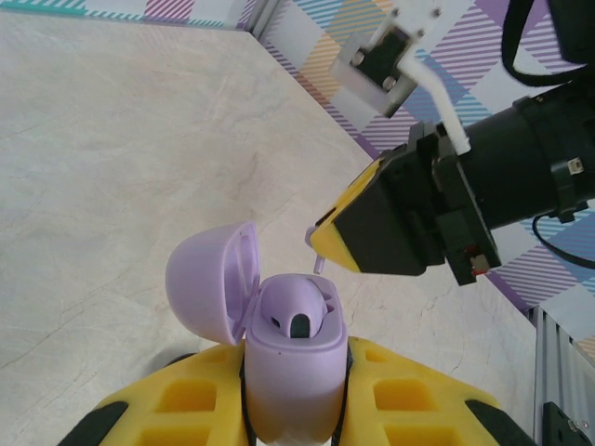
depth of the lilac case near (296, 386)
[inches]

2.5 inches

depth of the point at (333, 160)
[inches]

21.5 inches

depth of the point at (482, 15)
[inches]

21.1 inches

depth of the point at (132, 78)
[inches]

16.2 inches

depth of the point at (137, 135)
[inches]

14.3 inches

depth of the point at (218, 143)
[inches]

16.7 inches

How far back is the point at (164, 163) relative to the point at (289, 351), as seen by the camera in inches?

11.7 inches

